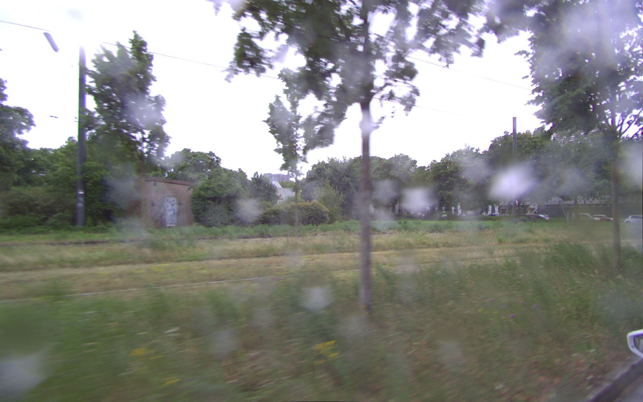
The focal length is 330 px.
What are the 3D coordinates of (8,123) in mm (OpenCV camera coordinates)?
(-19564, -4755, 20440)

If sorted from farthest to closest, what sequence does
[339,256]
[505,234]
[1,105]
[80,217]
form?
[1,105]
[80,217]
[505,234]
[339,256]

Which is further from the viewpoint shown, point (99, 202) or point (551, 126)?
point (99, 202)

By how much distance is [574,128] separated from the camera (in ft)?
21.4

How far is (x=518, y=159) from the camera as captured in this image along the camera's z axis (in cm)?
4143

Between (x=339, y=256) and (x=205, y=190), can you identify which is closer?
(x=339, y=256)

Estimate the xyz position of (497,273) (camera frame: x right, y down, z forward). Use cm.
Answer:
(299, 116, 570)

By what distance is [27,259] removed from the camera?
28.5 feet

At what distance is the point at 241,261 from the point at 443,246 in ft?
27.1

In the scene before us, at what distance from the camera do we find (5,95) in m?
23.7

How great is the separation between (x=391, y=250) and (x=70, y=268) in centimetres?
954

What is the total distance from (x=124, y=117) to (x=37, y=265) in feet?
16.1

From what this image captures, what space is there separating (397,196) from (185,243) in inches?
1510

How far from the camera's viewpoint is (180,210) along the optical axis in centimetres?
2492

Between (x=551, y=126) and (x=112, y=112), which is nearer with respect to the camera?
(x=551, y=126)

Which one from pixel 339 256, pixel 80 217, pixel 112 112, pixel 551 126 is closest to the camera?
pixel 551 126

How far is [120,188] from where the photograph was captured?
2066 cm

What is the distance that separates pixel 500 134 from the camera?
44041 millimetres

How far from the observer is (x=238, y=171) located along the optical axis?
167 feet

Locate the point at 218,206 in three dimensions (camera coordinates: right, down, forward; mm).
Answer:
(-7428, 229, 23131)

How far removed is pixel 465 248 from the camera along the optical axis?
12547 mm

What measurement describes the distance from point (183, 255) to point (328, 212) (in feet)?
63.4

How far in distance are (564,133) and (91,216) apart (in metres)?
24.1
